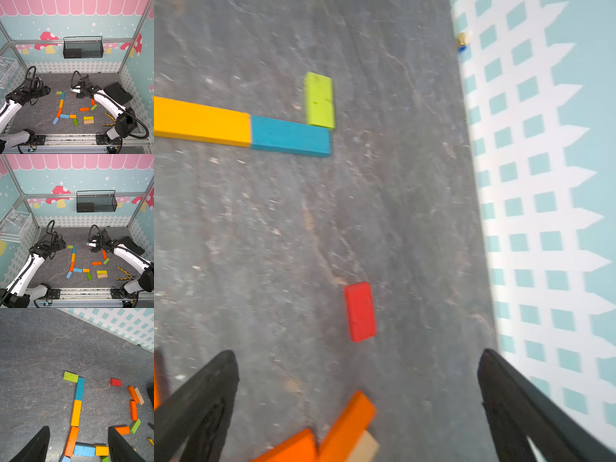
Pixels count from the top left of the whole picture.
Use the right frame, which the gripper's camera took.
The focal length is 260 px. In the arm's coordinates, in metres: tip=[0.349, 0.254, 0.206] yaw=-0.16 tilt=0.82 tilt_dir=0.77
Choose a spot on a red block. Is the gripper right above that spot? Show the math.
Red block: at (361, 312)
Spot straight below the gripper: (252, 304)
Gap right in the image ≈ 0.123 m
Gap up in the image ≈ -0.016 m
Image right, in the arm's axes = (cos(yaw), sin(yaw)) = (cos(-0.16), sin(-0.16)) = (0.987, -0.159)
Image up, in the arm's axes = (-sin(yaw), cos(yaw)) = (0.159, 0.987)
Move = gap right × image right + gap up × image up = 0.123 × (0.987, -0.159) + (-0.016) × (0.159, 0.987) = (0.119, -0.035) m
Target = tip + move = (0.349, 0.254) + (0.119, -0.035) = (0.468, 0.219) m
Distance to move = √(0.119² + (-0.035)²) = 0.124 m
Lined up (within 0.02 m)? 0.124 ≥ 0.02, so no
